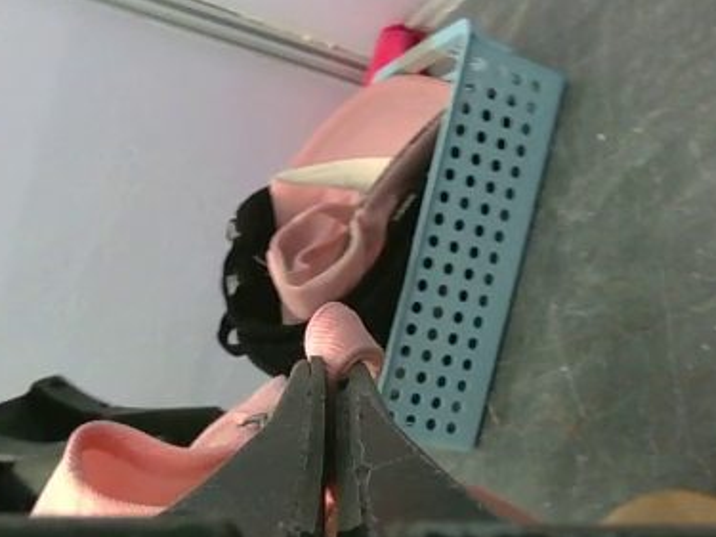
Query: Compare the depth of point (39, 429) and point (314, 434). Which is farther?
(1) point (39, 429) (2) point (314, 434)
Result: (1)
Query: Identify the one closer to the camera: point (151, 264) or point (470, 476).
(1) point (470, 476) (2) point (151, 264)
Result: (1)
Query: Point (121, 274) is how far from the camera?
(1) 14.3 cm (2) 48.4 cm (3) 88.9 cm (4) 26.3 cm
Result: (3)
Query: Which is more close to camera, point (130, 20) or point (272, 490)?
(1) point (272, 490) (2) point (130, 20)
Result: (1)
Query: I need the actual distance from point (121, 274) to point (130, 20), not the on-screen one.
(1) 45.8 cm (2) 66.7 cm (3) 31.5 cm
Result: (3)
